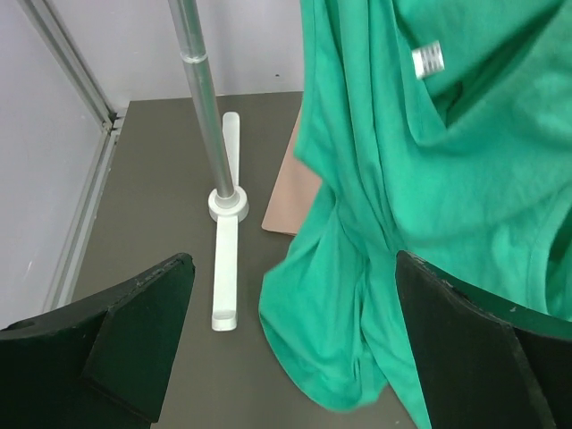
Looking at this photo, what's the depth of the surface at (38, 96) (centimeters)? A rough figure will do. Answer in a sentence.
Looking through the camera, the surface at (38, 96) is about 52 cm away.
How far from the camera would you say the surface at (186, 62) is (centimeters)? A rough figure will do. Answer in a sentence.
The z-distance from the camera to the surface at (186, 62) is 31 cm.
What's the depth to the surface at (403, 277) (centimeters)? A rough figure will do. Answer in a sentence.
The depth of the surface at (403, 277) is 14 cm.
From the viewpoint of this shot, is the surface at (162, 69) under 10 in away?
no
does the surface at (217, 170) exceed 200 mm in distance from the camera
yes
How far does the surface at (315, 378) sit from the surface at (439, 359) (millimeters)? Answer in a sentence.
Measured in 3D, the distance from the surface at (439, 359) to the surface at (315, 378) is 327 mm.
